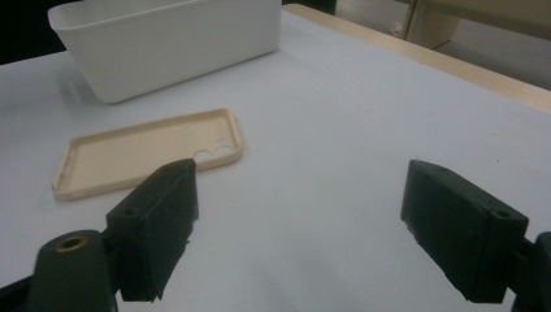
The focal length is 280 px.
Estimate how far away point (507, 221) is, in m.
0.063
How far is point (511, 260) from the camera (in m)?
0.065
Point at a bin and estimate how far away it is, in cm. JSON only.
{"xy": [168, 46], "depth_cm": 33.5}
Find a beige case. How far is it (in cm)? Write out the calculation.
Pixel: (143, 152)
Edge pixels: (56, 173), (239, 131)
Apparent span = sqrt((239 - 56)^2 + (173 - 131)^2) = 188 px
True span ≈ 17.3 cm
Depth = focal length * true span / apparent span = 280 * 17.3 / 188 = 25.8 cm
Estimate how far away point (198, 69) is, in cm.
37.4
